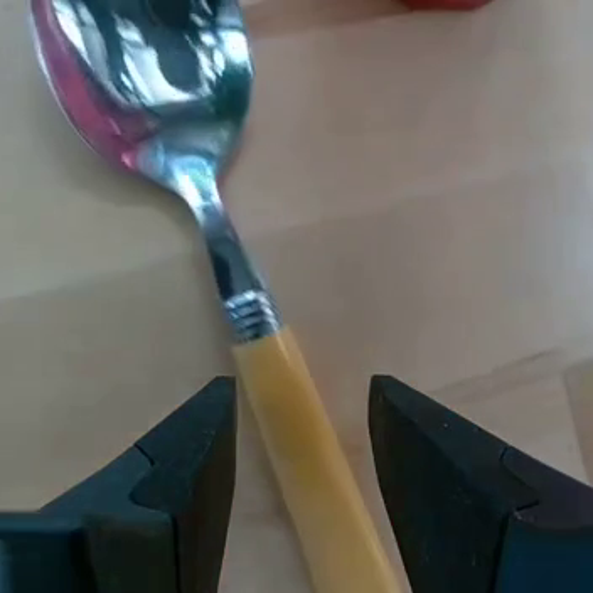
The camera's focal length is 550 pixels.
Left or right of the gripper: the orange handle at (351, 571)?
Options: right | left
right
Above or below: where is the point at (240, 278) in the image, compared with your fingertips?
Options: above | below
above
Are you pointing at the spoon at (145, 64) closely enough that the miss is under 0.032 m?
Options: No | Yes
No
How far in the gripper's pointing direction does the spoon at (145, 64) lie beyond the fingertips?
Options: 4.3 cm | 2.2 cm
2.2 cm
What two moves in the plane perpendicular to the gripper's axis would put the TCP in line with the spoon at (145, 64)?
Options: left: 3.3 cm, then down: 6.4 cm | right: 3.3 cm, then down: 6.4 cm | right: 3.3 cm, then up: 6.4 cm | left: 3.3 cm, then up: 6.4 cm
left: 3.3 cm, then up: 6.4 cm
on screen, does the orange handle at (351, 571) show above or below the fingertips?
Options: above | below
below
